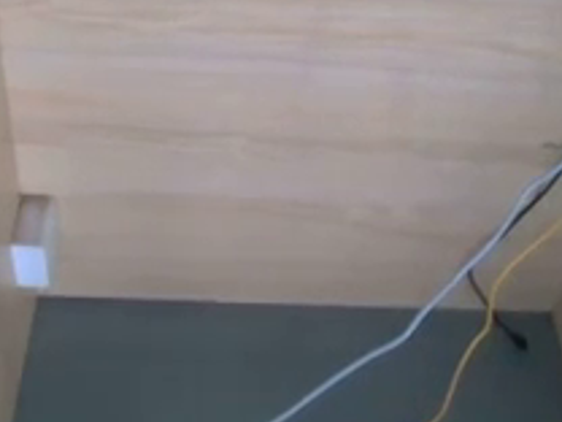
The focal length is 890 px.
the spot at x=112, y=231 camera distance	117.0 cm.
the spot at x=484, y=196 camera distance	115.8 cm.
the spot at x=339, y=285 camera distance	127.8 cm.
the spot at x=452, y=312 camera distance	131.2 cm.
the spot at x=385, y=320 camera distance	129.2 cm.
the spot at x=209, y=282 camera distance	125.9 cm.
